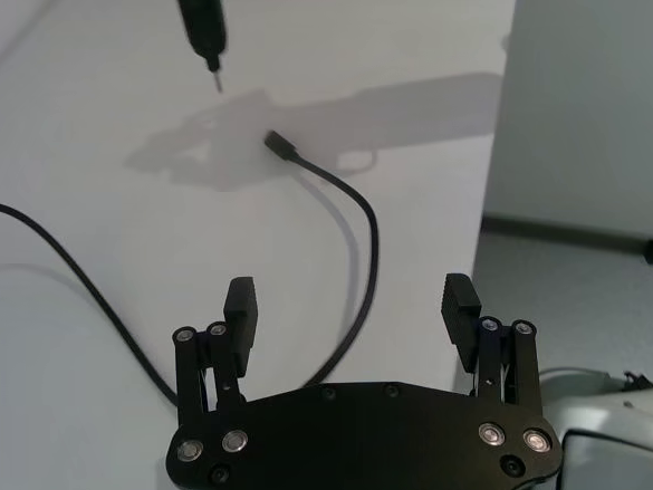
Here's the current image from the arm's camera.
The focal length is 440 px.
1. Which is at a greater distance from the camera, the surface at [115, 334] or the surface at [349, 434]?
surface at [115, 334]
2. Is it the case that the surface at [173, 237] lies farther from the camera than the surface at [117, 425]? True or false?
true
3. What's the z-distance of the surface at [431, 466] from the camera? In metres, please. Just the number.
0.097
4. Would the surface at [596, 304] be farther from the viewpoint than the surface at [218, 106]? True or false?
true
